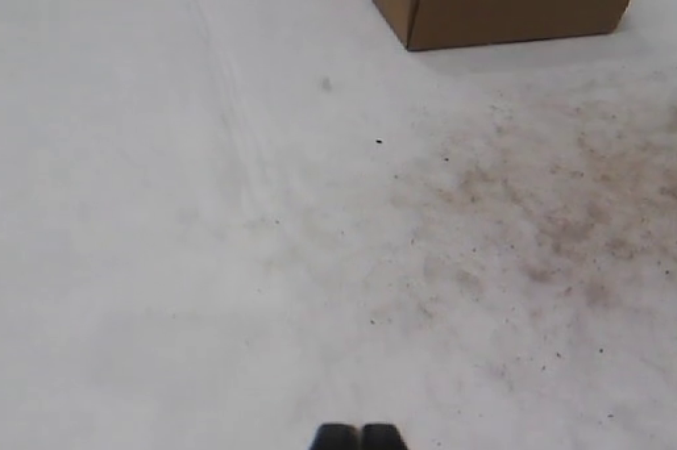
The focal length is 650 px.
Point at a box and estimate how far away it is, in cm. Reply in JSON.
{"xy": [503, 20], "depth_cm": 39.8}
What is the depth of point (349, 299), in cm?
26.2
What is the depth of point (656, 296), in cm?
28.2
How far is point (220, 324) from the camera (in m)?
0.25
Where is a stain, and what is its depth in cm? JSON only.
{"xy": [581, 212], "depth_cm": 31.4}
